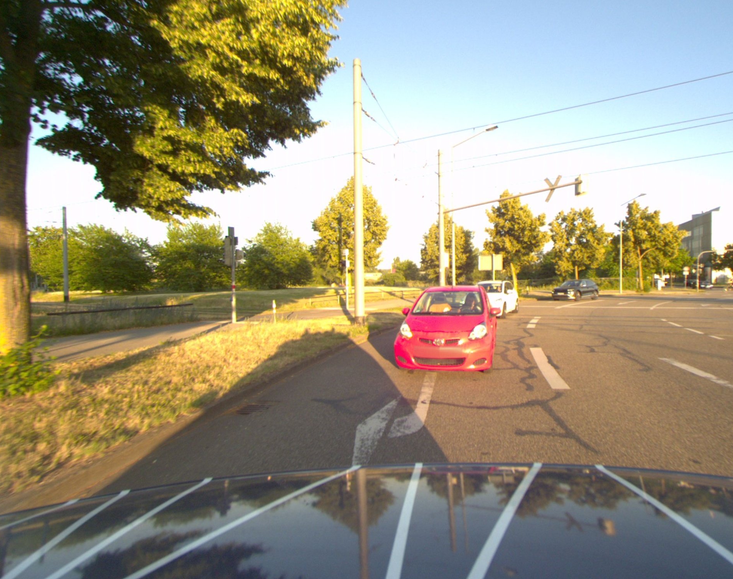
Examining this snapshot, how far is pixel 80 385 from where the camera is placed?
6435 millimetres

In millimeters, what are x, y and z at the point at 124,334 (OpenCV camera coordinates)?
(-7850, 1497, 13112)

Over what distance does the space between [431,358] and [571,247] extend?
3303cm

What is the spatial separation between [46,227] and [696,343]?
9450 cm

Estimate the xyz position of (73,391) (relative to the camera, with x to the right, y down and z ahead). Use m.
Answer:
(-4.20, 1.50, 5.90)

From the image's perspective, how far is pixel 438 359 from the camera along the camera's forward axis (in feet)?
17.4

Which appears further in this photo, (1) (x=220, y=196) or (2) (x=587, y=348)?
(2) (x=587, y=348)

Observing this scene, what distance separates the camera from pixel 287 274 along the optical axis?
50.3 meters

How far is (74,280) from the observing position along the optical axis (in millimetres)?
45463

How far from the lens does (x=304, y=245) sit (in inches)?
2078

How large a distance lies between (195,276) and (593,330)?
47.5 m

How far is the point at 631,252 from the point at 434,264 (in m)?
22.5

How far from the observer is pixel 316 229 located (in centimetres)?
2720

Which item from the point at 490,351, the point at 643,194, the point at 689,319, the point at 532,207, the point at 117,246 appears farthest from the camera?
the point at 117,246

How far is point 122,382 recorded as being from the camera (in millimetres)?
6494

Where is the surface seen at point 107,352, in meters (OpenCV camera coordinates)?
(-6.28, 1.56, 9.84)

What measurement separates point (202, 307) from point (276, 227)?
90.1ft

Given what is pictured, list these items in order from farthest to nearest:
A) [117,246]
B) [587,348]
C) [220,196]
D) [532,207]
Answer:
[117,246] → [532,207] → [587,348] → [220,196]

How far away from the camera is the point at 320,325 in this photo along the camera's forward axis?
45.5ft

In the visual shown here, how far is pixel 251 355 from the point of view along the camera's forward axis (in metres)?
8.21

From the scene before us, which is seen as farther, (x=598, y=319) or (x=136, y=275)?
(x=136, y=275)

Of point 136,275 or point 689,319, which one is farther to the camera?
point 136,275

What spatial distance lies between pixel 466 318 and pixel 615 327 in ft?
25.4
